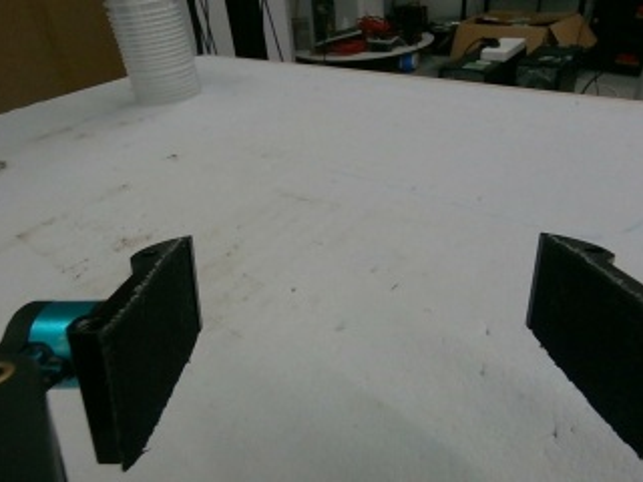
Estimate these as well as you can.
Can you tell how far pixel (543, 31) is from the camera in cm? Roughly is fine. approximately 209 cm
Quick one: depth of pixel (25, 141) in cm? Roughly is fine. approximately 40 cm
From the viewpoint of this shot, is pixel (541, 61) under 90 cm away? no
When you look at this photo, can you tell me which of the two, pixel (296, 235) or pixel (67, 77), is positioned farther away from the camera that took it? pixel (67, 77)
